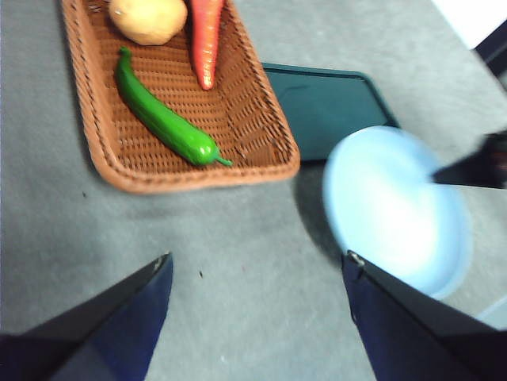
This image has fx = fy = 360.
In the wrist cam, what up/down offset separates the end effector's pointing axis from the tan potato, in inches? Positive means down.
Answer:
-4
As viewed from the wrist camera, by how much is the orange carrot above or below the gripper's line, in inches? Count down as positive.
Answer:
-4
Please report the distance between the fingertips and the dark green tray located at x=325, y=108. In inches, please.
Answer:
17
how much do we shift the wrist sideways to center the fingers on the dark-green pepper
In inches, please. Count left as positive.
Answer:
4
how far forward along the tool axis is the dark-green pepper relative to the finger tips
In inches, please.
Answer:
9
